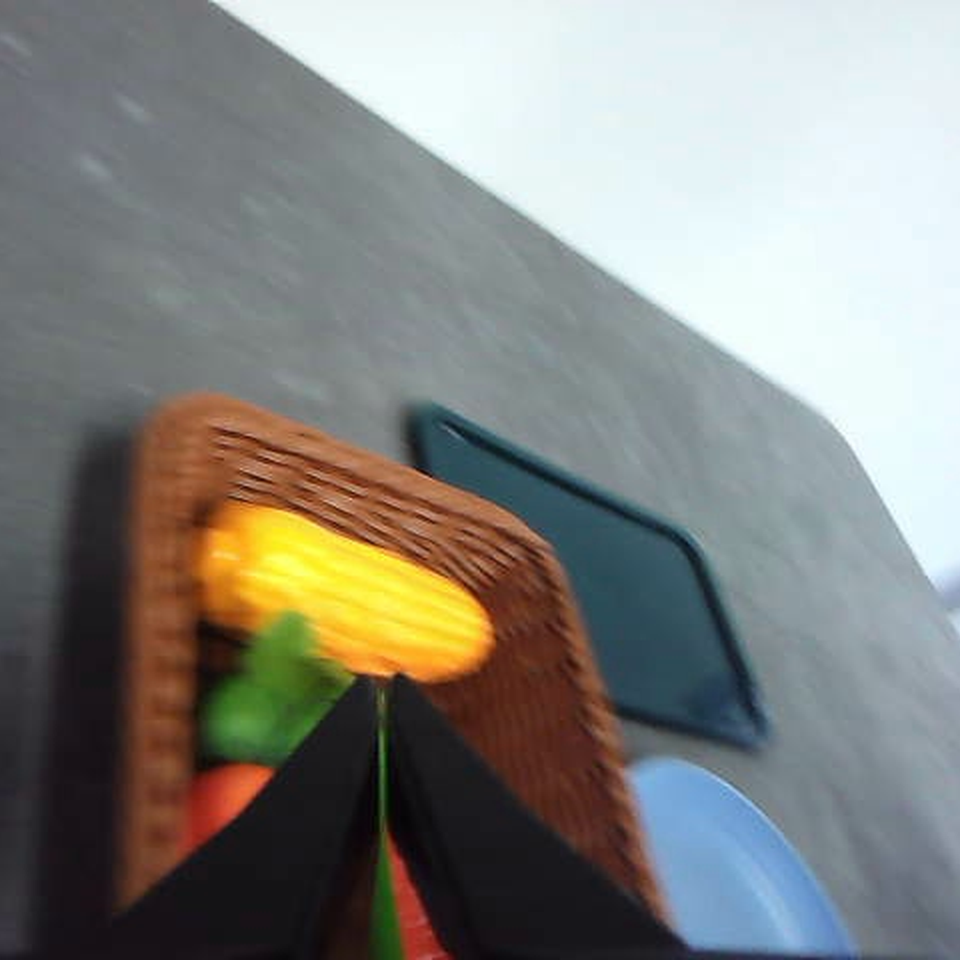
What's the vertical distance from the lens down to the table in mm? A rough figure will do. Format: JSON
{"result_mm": 255}

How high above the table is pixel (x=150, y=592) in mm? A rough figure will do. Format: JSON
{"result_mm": 64}

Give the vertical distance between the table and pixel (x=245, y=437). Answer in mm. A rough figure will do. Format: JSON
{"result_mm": 61}

